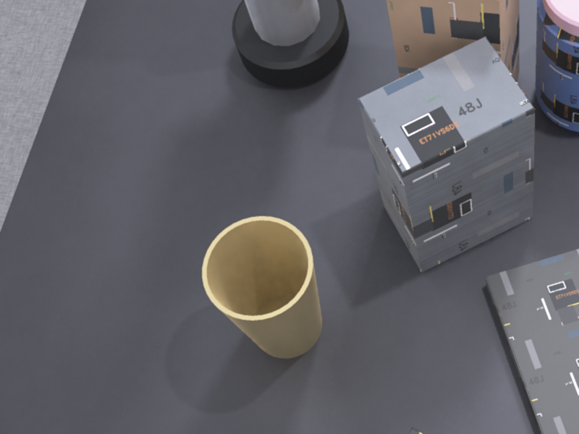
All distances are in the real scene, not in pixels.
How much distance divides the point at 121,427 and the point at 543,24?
41.3 cm

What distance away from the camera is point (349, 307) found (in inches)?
32.28

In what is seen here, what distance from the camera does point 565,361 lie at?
757mm

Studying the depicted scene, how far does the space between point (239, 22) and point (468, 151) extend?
0.286 meters

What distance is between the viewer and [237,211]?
2.863ft

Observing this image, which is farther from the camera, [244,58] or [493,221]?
[244,58]

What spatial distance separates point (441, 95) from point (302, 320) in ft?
0.576

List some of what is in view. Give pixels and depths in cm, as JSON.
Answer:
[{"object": "box", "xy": [452, 152], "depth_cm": 68.9}]

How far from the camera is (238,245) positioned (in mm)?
761

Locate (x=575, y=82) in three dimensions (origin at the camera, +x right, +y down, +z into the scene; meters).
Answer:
(0.201, -0.094, 0.785)

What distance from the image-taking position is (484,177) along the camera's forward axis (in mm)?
736

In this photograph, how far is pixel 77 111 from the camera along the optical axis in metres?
0.944

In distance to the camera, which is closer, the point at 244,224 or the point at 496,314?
the point at 244,224

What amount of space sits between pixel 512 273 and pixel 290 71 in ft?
0.792

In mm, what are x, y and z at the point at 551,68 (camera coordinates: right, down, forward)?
(186, -105, 791)

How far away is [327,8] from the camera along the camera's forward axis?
35.41 inches

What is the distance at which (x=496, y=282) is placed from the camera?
0.791 m

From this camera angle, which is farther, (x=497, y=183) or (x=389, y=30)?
(x=389, y=30)
